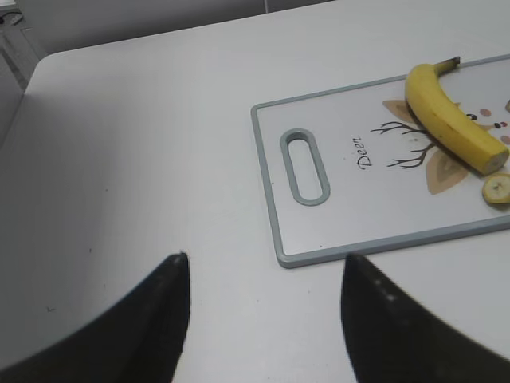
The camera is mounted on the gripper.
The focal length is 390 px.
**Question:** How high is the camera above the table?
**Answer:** roughly 32.9 centimetres

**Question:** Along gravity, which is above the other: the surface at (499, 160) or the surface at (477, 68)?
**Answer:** the surface at (499, 160)

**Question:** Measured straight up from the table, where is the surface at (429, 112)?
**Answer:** roughly 4.1 centimetres

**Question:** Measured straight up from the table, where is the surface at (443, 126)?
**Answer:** roughly 4.0 centimetres

